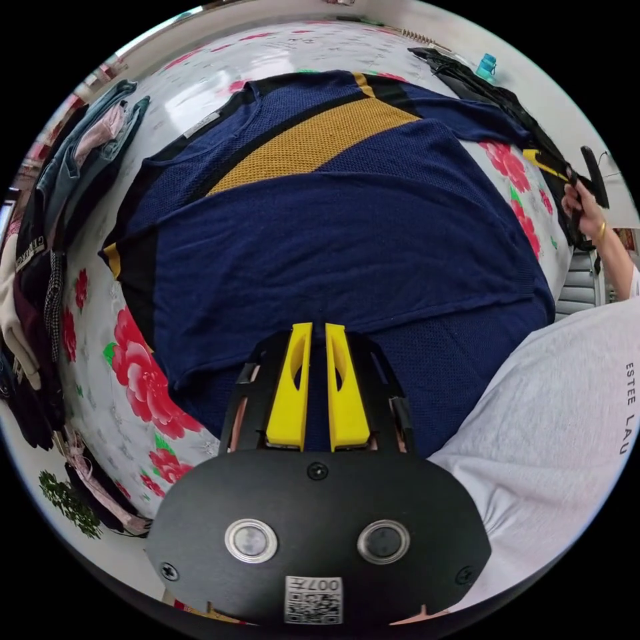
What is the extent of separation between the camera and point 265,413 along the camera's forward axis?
0.067 meters

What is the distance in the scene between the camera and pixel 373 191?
150mm

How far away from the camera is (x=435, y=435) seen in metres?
0.176

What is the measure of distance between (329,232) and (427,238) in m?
0.098

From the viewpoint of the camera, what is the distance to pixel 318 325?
0.159m

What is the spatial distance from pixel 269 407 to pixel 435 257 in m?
0.188

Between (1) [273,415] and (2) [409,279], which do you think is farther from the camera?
(2) [409,279]

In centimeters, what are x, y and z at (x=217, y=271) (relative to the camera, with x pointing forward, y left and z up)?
(15.0, 9.3, 4.8)

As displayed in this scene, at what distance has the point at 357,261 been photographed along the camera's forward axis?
0.156 metres

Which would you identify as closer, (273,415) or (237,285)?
(273,415)

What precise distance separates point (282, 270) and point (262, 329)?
0.053 m

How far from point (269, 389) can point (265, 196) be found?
16.3 centimetres

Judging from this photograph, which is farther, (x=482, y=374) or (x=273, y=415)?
(x=482, y=374)

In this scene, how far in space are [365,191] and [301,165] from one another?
0.068 m

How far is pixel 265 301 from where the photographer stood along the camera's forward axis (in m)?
0.155

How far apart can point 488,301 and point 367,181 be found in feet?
0.609

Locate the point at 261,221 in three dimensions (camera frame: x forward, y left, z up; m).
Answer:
(0.147, 0.054, 0.092)

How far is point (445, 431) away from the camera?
0.176m

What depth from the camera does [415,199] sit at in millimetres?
151

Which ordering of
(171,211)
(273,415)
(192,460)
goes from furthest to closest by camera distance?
(192,460) → (171,211) → (273,415)

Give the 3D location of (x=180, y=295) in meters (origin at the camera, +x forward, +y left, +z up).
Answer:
(0.149, 0.136, 0.028)

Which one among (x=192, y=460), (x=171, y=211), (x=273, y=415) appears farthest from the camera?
(x=192, y=460)

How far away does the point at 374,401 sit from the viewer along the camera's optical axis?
73mm
